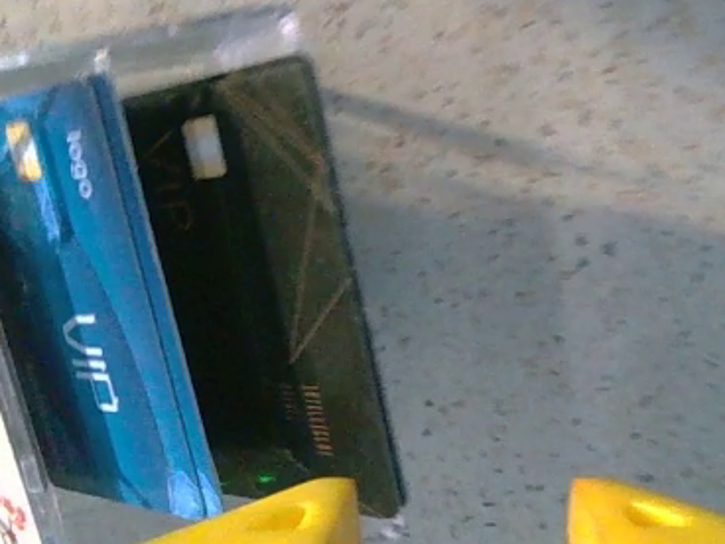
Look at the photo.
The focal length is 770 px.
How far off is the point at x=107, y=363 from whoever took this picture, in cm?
Its depth is about 15.9 centimetres.
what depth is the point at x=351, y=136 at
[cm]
Estimated at 19.9 centimetres.
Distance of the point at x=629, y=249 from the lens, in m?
Maybe 0.212 metres.
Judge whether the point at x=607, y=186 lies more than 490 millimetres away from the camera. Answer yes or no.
No.
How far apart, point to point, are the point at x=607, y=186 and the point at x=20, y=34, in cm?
That's roughly 15.3 centimetres.
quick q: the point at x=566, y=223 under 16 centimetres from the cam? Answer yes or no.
No.
